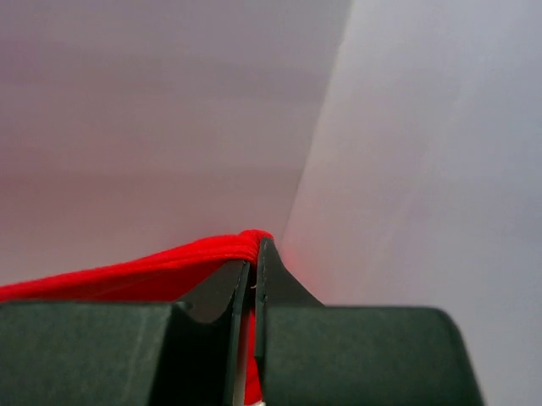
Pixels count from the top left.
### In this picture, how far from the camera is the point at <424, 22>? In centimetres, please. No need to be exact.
38 centimetres, roughly.

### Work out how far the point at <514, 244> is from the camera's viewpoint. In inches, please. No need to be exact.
That's 12 inches.

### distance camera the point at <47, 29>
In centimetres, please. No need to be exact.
38 centimetres or so.

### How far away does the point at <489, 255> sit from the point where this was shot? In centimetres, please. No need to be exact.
It's 34 centimetres away.

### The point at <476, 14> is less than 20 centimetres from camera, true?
No.

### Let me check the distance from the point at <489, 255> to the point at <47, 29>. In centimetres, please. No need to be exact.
Roughly 55 centimetres in a straight line.

